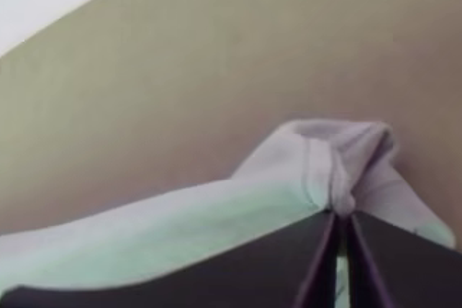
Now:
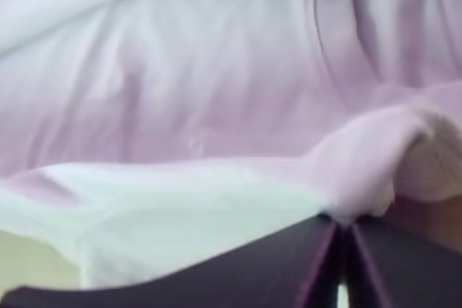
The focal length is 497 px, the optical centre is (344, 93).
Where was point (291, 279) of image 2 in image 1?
on the gripper
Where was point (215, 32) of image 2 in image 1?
out of view
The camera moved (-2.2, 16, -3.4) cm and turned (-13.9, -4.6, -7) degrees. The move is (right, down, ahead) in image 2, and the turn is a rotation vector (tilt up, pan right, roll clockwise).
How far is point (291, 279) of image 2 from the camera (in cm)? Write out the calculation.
Same point in image 1: it moves with the camera, so can't triangulate
Depth ≈ 6.2 cm
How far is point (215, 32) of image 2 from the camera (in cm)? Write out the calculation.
Same point in image 1: out of view, so can't triangulate
Depth ≈ 26.1 cm
